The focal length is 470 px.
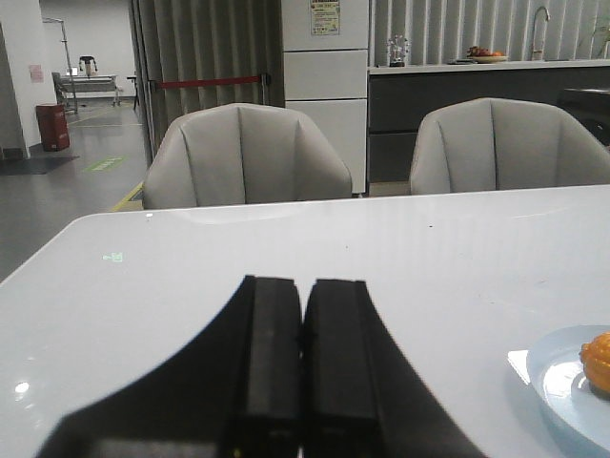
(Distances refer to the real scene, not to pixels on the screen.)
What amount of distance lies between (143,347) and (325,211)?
470 millimetres

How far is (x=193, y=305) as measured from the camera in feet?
1.809

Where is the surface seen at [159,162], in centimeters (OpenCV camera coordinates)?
(-33.8, -10.4, 108.5)

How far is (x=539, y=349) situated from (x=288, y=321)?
0.405 m

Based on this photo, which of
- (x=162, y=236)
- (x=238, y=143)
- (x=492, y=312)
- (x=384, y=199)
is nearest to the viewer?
(x=492, y=312)

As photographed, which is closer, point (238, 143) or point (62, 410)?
point (62, 410)

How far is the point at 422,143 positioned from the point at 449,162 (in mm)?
79

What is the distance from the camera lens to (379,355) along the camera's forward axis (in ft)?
0.274

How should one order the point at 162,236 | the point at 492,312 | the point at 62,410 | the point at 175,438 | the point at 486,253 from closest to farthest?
the point at 175,438, the point at 62,410, the point at 492,312, the point at 486,253, the point at 162,236

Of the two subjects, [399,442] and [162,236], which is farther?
[162,236]

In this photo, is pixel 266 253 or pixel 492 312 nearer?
pixel 492 312

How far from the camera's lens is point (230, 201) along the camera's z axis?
3.833 ft

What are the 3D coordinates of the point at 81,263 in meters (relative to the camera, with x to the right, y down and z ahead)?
(-0.326, 0.081, 0.685)

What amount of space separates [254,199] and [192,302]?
64.4 centimetres

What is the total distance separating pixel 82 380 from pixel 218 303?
0.544 feet

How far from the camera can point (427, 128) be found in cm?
112.2

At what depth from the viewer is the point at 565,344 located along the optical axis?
435mm

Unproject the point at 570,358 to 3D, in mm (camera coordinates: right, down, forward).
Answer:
(240, 136, 428)

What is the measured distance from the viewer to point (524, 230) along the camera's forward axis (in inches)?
29.38

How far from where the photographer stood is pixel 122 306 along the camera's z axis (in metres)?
0.559

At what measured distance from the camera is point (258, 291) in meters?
0.104

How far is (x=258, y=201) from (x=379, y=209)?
1.328ft

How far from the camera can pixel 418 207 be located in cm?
87.9
